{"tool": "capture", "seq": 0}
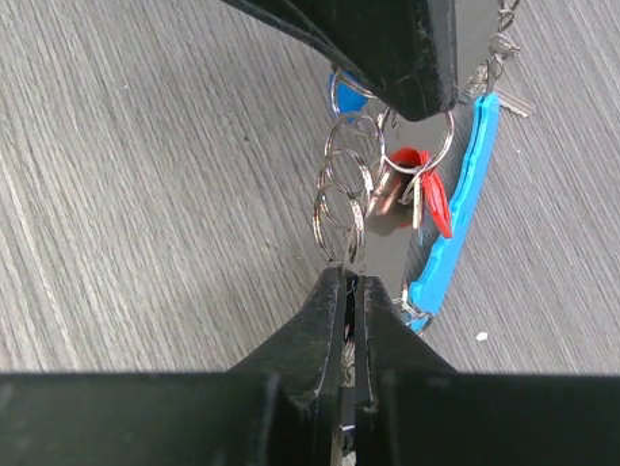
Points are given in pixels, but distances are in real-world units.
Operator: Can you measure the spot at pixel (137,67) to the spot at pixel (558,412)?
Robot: 23.5 cm
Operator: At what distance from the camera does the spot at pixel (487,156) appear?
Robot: I'd estimate 24.7 cm.
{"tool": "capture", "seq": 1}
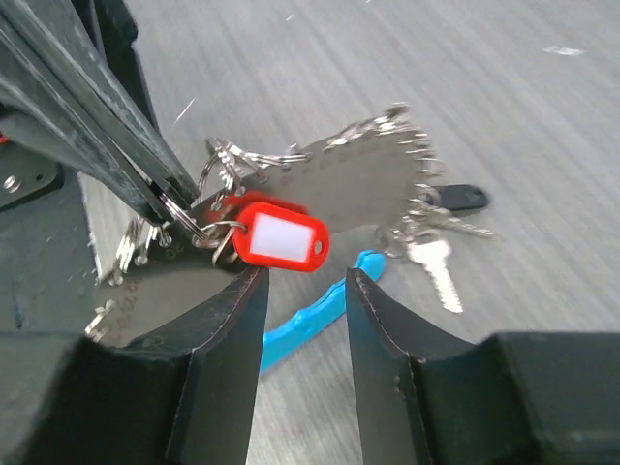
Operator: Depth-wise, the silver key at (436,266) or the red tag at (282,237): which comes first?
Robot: Closer: the red tag
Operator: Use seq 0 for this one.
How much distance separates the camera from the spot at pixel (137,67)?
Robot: 23.3 cm or so.
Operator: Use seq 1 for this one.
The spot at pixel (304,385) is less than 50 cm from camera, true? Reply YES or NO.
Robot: YES
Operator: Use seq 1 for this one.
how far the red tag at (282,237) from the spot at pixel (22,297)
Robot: Just about 24.2 cm.
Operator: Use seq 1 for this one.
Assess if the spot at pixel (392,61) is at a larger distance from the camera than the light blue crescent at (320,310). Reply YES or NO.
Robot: YES
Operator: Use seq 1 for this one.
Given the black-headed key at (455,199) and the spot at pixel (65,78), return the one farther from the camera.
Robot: It would be the black-headed key at (455,199).
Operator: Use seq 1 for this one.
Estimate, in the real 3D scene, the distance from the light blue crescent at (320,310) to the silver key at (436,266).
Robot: They're about 7.7 cm apart.
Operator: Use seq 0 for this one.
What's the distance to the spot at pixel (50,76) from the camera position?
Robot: Roughly 22.7 cm.
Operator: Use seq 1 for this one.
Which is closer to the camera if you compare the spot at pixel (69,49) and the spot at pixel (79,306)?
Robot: The spot at pixel (69,49).
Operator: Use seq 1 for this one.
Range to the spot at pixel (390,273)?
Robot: Looks like 23.0 cm.
